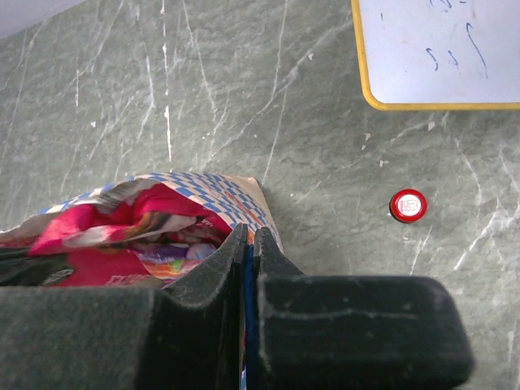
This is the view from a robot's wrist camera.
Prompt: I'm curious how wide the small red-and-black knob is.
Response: 1.5 inches

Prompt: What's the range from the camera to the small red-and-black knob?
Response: 13.2 inches

